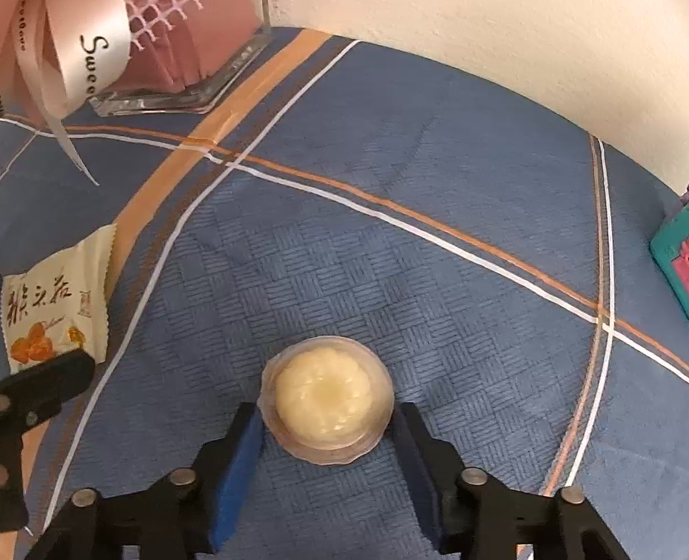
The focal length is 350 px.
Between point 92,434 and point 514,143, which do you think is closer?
point 92,434

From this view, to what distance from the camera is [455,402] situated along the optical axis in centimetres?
11.7

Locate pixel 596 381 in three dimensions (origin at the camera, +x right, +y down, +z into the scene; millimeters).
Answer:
(115, 41, 120)

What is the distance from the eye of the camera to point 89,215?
0.149 m

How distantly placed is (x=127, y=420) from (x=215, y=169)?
12.3 cm

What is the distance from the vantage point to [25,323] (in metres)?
0.106

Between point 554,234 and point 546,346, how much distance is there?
0.195 ft

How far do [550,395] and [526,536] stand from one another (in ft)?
0.245

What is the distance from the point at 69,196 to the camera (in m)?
0.156

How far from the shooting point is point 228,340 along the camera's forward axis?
4.91 inches

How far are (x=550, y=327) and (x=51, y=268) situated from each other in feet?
0.745

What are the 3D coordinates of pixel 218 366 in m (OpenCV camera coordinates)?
(-0.047, 0.032, 0.121)

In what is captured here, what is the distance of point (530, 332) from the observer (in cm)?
12.9

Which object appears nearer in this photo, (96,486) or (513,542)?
(513,542)

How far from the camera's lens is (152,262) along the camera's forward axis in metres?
0.137

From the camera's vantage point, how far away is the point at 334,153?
0.538 ft

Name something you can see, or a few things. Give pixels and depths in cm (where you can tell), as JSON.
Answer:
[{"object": "glass vase", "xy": [200, 77]}, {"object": "packet", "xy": [56, 306], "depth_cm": 11.2}]

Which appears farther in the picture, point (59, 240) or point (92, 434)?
point (59, 240)
